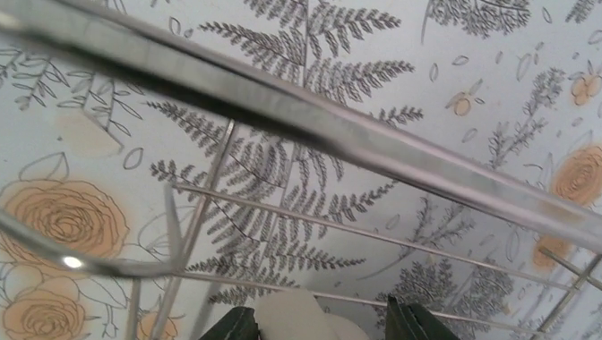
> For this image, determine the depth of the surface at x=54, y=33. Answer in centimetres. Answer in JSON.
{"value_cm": 11.7}
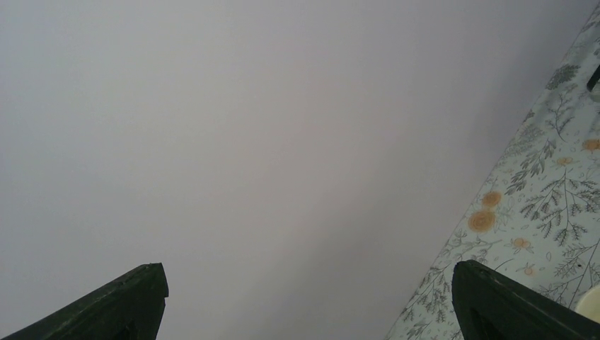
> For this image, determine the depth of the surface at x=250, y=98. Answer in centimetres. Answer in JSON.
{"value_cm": 34.0}
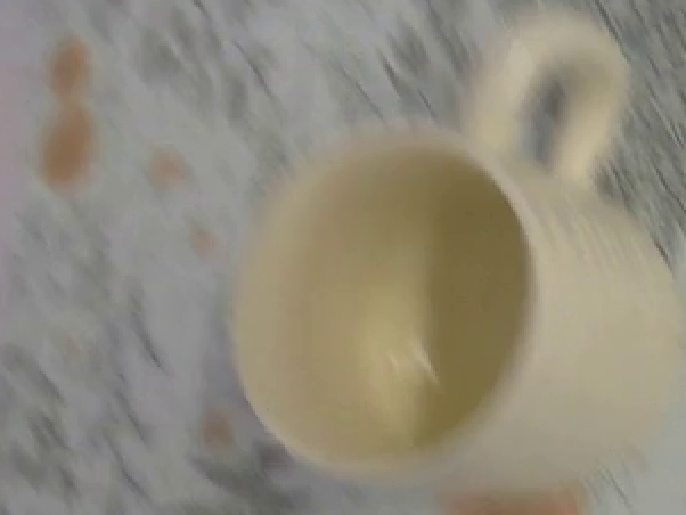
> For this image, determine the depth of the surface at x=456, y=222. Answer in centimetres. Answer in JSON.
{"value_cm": 30.5}
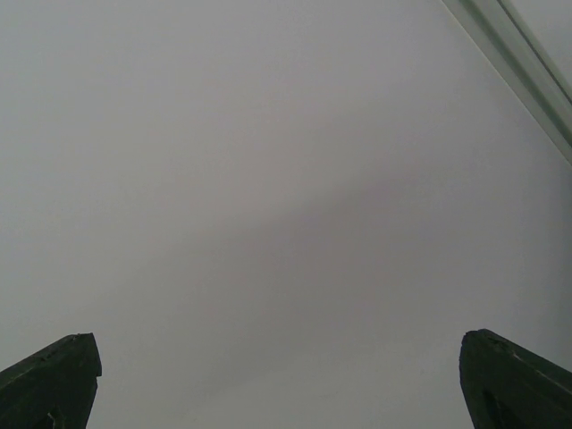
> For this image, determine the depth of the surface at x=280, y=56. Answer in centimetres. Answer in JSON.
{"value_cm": 22.5}
